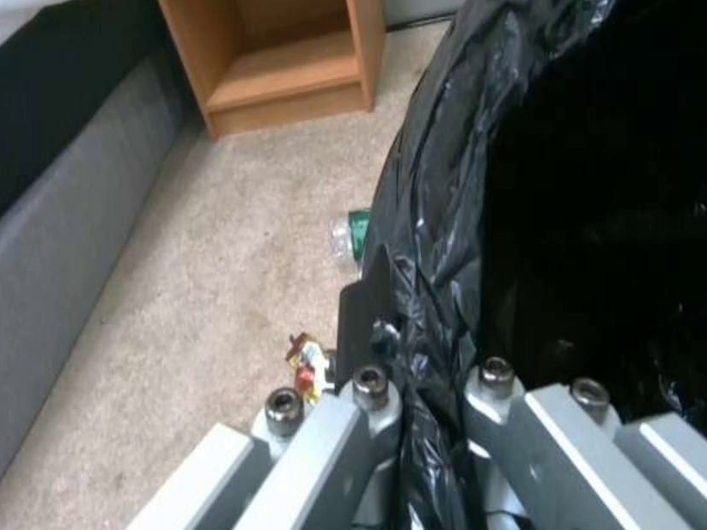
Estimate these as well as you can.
At what distance from the camera does the surface at (76, 265) appear (centimeters)? Number only. -> 69.1
At what distance from the camera does the surface at (54, 234) appear (centimeters)? Number only. -> 65.0
At what distance from the camera does the surface at (252, 341) appear (centimeters)? Number only. -> 59.1
